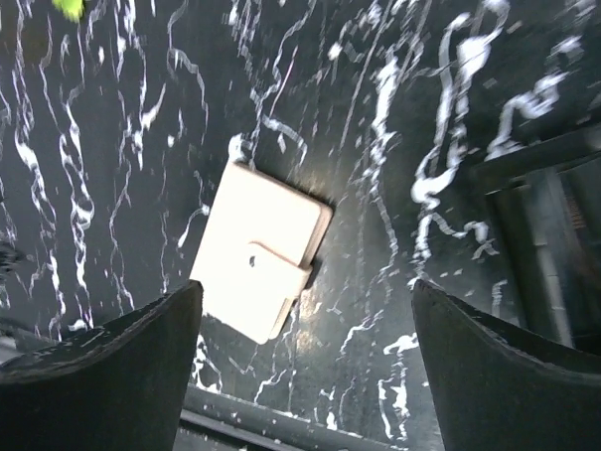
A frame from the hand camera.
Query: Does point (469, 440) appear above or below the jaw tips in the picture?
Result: Below
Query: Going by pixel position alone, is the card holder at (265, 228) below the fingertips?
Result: No
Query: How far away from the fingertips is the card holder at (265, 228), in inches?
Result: About 4.6 inches
